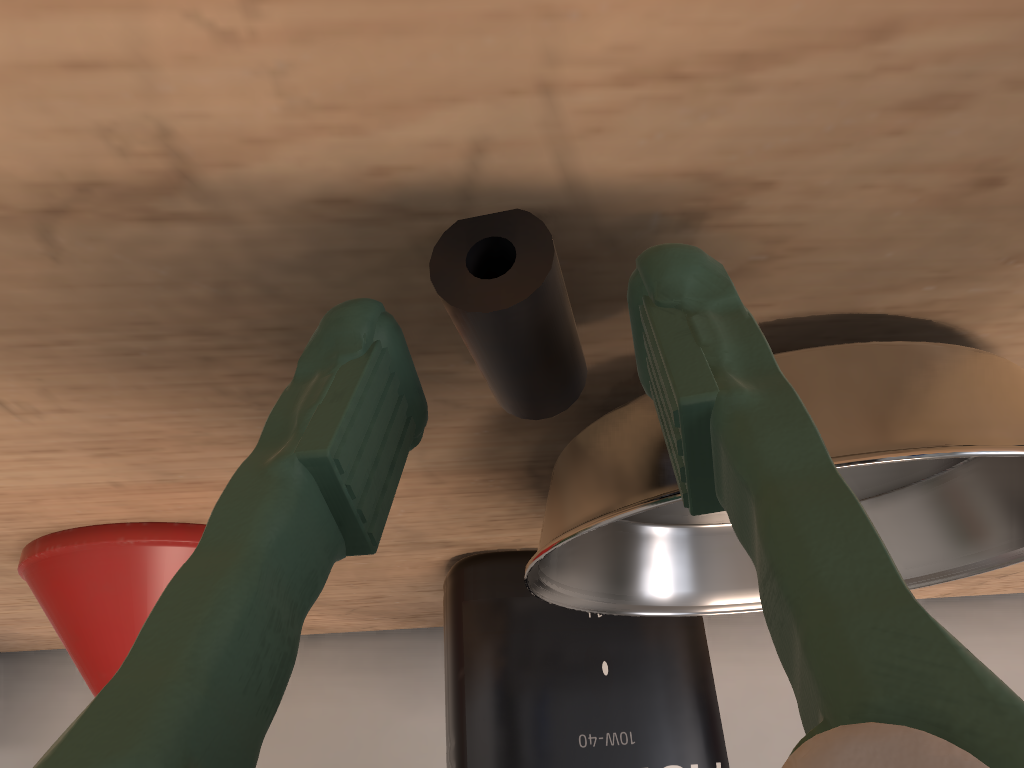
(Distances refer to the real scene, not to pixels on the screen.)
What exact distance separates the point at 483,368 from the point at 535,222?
31mm

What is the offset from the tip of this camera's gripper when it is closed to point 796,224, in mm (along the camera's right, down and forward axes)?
(51, -23, 3)

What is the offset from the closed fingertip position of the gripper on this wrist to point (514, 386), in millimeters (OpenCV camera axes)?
(-1, 7, 10)

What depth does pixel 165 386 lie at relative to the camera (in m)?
0.177

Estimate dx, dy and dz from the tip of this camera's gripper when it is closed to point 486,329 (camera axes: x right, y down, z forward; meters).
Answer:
(-0.006, -0.003, -0.009)

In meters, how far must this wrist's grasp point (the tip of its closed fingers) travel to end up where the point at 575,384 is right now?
0.023

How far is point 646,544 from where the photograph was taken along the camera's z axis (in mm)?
261

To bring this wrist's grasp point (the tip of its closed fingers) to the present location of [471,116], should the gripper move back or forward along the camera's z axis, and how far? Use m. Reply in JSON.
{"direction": "back", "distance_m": 0.025}

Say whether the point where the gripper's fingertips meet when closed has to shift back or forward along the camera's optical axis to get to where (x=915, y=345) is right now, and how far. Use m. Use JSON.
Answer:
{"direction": "forward", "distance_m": 0.020}

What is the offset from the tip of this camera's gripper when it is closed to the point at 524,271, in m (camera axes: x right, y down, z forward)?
(0.000, -0.012, -0.013)

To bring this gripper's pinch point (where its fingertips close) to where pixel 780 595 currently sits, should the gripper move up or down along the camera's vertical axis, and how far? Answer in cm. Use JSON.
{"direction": "down", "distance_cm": 2.8}

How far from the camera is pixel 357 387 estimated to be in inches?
4.56

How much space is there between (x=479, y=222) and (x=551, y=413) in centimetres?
4.6

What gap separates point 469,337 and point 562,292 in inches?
0.73

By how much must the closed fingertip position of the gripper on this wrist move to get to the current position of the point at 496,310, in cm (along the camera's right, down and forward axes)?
(-0.4, -0.5, -1.5)

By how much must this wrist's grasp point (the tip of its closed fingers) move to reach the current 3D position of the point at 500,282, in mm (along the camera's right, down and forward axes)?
(-4, -10, -13)

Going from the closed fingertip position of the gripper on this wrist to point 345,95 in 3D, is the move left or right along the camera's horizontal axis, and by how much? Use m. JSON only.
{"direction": "left", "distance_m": 0.026}

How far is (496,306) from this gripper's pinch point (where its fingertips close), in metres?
0.016

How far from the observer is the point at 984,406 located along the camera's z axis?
0.478 ft

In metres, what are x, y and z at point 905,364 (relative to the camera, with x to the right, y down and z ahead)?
(0.081, -0.004, 0.152)
